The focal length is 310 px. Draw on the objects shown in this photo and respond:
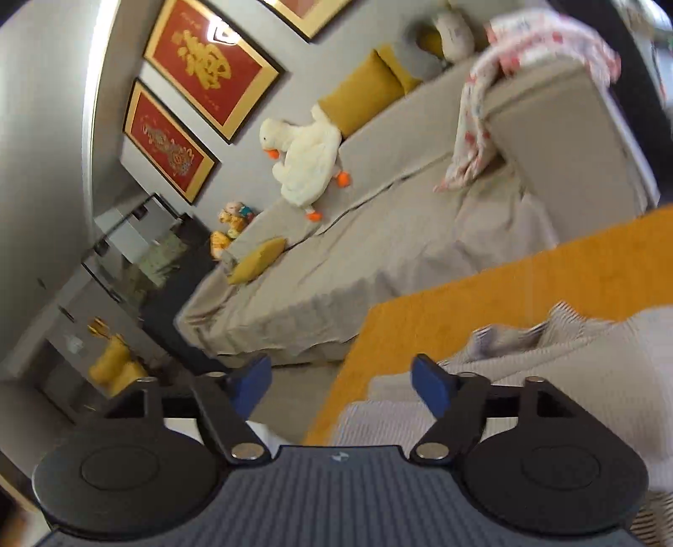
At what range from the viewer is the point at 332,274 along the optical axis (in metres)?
1.001

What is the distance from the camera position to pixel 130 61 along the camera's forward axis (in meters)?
1.385

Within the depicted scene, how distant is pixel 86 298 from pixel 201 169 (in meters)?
3.042

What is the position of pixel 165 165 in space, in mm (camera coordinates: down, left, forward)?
(-998, 1434, 2155)

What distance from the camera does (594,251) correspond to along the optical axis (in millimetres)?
244

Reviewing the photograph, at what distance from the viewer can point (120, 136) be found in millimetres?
2106

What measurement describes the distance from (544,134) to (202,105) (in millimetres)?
1927

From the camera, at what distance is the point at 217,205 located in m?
2.237

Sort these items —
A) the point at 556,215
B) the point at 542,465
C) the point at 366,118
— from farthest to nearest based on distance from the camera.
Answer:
the point at 366,118
the point at 556,215
the point at 542,465

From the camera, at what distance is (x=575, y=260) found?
0.260 m

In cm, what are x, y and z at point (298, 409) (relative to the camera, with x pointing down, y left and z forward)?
(55.3, 19.0, 133.2)

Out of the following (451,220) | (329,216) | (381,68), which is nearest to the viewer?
(451,220)

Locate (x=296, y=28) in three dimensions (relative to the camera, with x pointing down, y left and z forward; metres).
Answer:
(-1.197, 0.204, 1.081)

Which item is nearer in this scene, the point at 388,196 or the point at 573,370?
the point at 573,370

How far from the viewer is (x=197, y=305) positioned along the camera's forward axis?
6.785 ft

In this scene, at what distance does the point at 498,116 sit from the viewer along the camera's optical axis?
0.434 metres

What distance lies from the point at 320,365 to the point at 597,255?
130.4 cm

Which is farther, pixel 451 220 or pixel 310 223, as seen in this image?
pixel 310 223

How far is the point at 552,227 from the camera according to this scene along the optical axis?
1.666ft

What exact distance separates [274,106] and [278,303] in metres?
1.066

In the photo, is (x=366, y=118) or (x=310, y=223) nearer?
(x=366, y=118)

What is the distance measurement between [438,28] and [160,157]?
7.412 feet

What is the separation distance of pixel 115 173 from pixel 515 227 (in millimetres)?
3549
